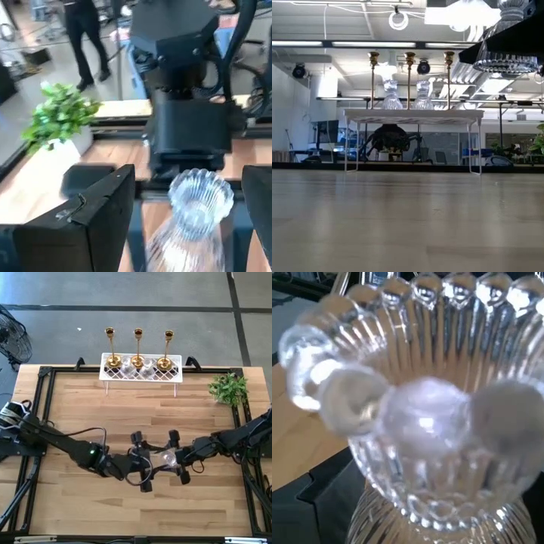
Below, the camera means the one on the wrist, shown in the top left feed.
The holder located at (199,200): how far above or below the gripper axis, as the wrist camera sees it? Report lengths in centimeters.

down: 3.8

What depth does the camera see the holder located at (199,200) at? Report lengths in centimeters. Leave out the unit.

16.0

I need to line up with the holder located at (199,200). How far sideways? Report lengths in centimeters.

right: 1.1

